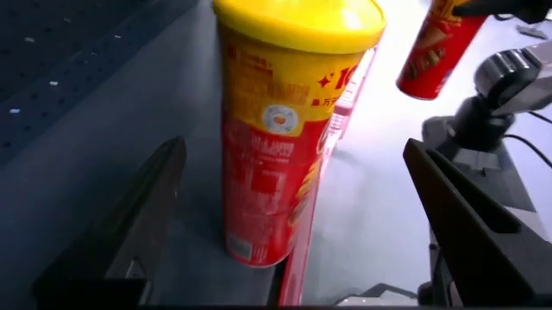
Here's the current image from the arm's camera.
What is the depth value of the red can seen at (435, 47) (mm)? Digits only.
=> 381
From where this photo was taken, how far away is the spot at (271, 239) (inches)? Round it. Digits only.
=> 8
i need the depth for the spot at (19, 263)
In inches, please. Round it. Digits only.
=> 9
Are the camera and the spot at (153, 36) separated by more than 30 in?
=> No.
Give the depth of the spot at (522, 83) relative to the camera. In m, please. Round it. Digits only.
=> 0.41
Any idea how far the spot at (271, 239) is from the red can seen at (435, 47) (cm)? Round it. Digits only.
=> 35
